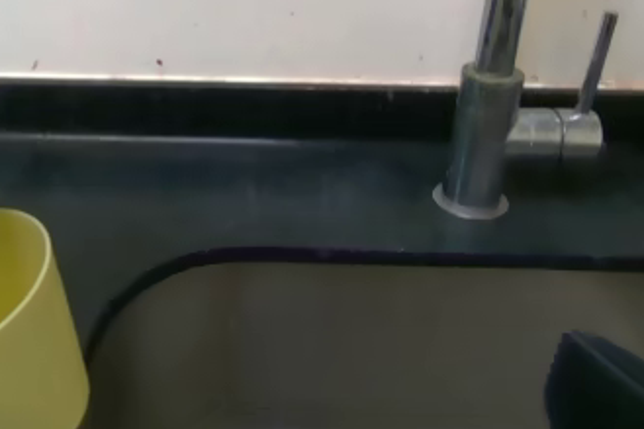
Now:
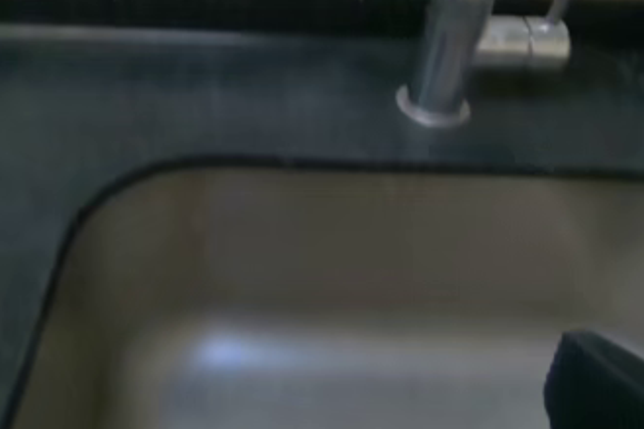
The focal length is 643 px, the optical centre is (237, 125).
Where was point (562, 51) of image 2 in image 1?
[596, 139]
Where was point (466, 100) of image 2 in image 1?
[504, 194]
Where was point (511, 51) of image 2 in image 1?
[544, 140]
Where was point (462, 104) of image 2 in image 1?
[500, 198]
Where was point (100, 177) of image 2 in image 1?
[136, 270]
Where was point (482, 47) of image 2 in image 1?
[514, 137]
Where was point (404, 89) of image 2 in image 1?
[439, 186]
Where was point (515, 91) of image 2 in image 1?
[554, 187]
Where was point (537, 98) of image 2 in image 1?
[577, 194]
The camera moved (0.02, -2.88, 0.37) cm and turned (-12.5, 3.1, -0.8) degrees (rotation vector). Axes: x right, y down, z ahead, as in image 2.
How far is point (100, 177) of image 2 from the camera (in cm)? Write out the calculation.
Same point in image 1: (136, 270)
Lens distortion: small
Without the rotation = (136, 270) rotated by (12.5, -3.1, 0.8) degrees = (102, 126)
Disparity in y = 126 - 177 = -51 px
Pixels from centre = 126 - 125 = 1 px
Depth = (focal length * move down - pixels from centre * move ahead) / disparity = (643 * (-2.88) - 1 * 0.37) / (-51) = (-1851.84 - 0.37) / (-51) = -1852.21 / (-51) = 36.3 cm
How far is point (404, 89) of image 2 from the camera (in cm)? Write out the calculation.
Same point in image 1: (439, 186)
Lens distortion: small
Without the rotation = (439, 186) rotated by (12.5, -3.1, 0.8) degrees = (402, 48)
Disparity in y = 48 - 89 = -41 px
Pixels from centre = 48 - 125 = -77 px
Depth = (focal length * move down - pixels from centre * move ahead) / disparity = (643 * (-2.88) - (-77) * 0.37) / (-41) = (-1851.84 - (-28.49)) / (-41) = -1823.35 / (-41) = 44.5 cm
